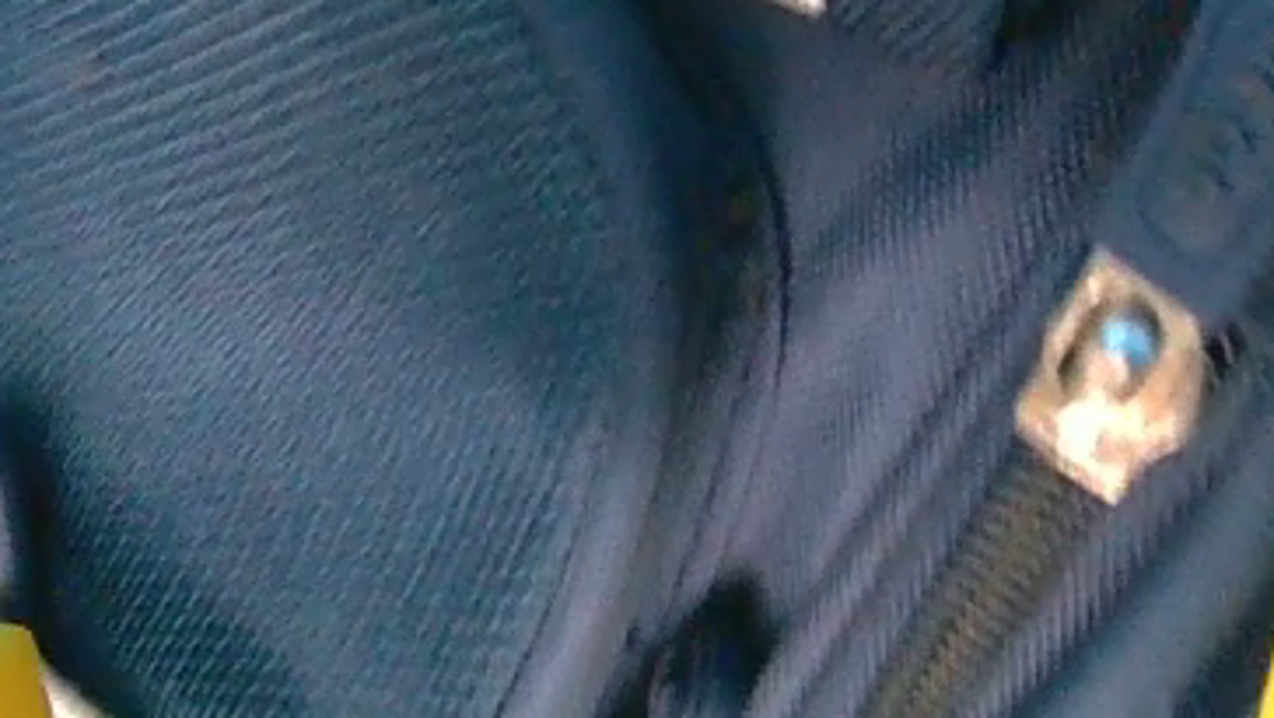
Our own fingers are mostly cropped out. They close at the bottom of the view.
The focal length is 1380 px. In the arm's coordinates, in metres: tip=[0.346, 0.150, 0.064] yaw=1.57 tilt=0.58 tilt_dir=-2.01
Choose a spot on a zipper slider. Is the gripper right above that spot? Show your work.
Zipper slider: at (1111, 369)
Spot straight below the gripper: (785, 559)
Gap right in the picture ≈ 0.026 m
Gap up in the picture ≈ 0.024 m
Picture right, in the arm's axes = (cos(yaw), sin(yaw)) = (cos(1.57), sin(1.57)) = (0.001, 1.000)
Picture up, in the arm's axes = (-sin(yaw), cos(yaw)) = (-1.000, 0.001)
Move = gap right · picture right + gap up · picture up = 0.026 · (0.001, 1.000) + 0.024 · (-1.000, 0.001) = (-0.024, 0.026) m
Goal = tip + move = (0.346, 0.150) + (-0.024, 0.026) = (0.322, 0.176) m
Distance to move = √((-0.024)² + 0.026²) = 0.035 m
Lined up (within 0.02 m)? 0.035 ≥ 0.02, so no
